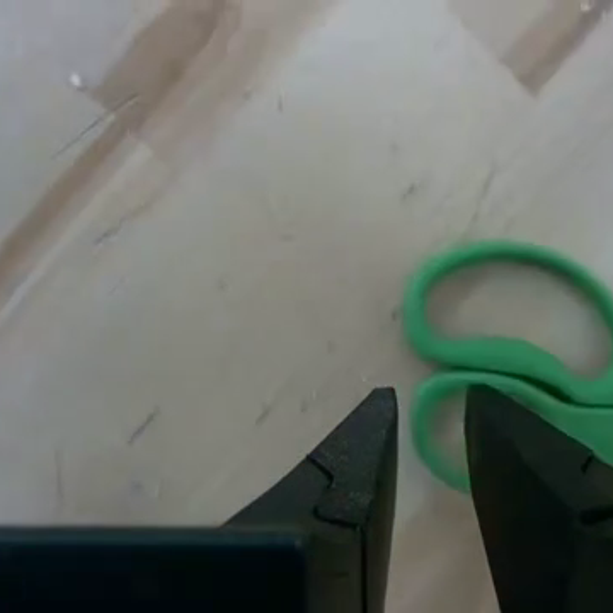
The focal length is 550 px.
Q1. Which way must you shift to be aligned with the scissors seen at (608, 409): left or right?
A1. Right

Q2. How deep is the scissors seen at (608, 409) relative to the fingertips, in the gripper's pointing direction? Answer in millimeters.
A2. 14mm

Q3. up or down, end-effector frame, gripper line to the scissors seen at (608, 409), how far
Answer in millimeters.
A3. 9mm down

